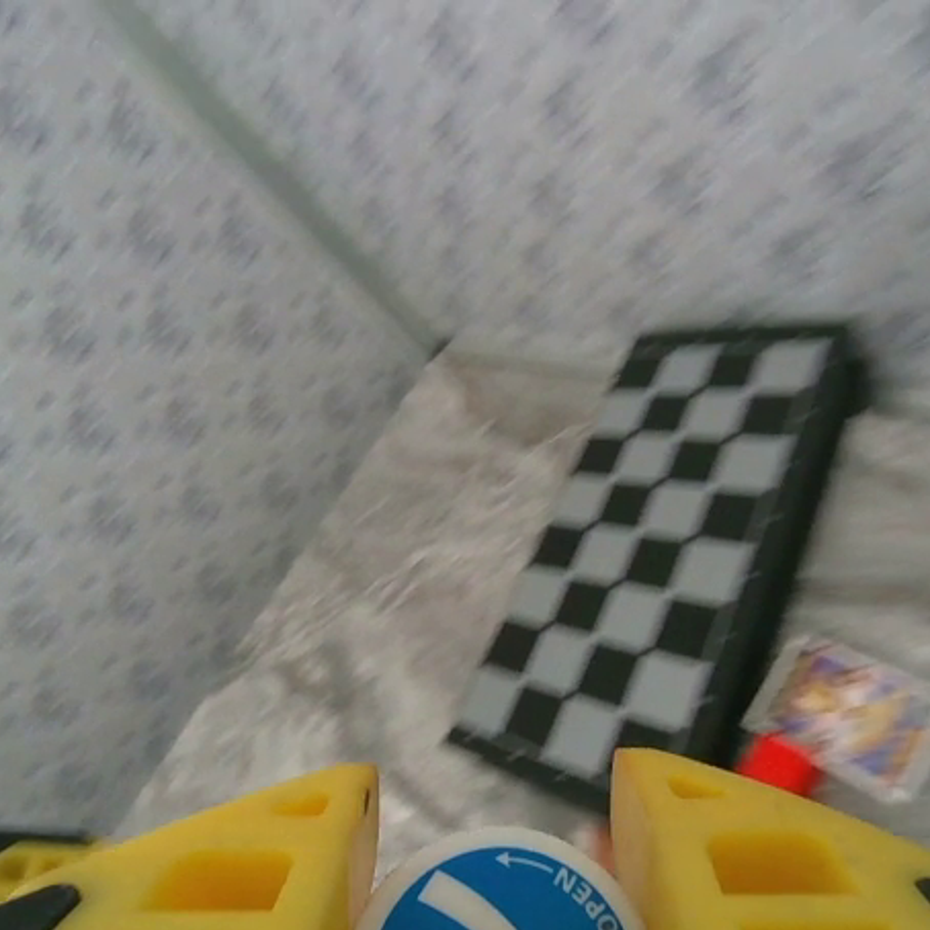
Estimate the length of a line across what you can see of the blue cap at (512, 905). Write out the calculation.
True size ~ 2.4 cm
Opposite edges: (367, 905), (629, 905)
Size in the image = 629 - 367 = 262 px
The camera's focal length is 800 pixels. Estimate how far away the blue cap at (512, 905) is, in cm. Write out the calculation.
Distance from the camera = focal length * true size / size in the image = 800 * 2.4 / 262 = 7.3 cm
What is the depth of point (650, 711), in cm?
46.4
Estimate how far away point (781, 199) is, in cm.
47.6
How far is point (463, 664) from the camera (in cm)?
62.1
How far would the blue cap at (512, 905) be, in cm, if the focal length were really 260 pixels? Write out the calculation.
Distance from the camera = focal length * true size / size in the image = 260 * 2.4 / 262 = 2.4 cm
